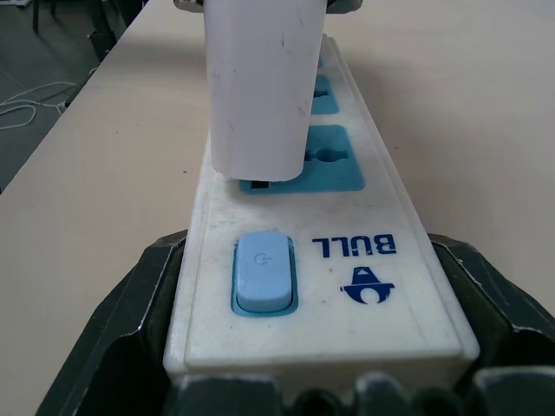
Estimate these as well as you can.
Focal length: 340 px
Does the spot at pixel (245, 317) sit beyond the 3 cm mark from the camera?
yes

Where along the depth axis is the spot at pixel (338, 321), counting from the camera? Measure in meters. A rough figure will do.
0.06

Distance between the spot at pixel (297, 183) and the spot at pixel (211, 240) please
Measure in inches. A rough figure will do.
1

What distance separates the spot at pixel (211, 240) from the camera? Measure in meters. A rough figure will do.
0.07

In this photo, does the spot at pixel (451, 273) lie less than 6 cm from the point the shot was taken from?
no

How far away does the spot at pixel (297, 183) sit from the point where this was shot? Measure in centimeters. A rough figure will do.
9

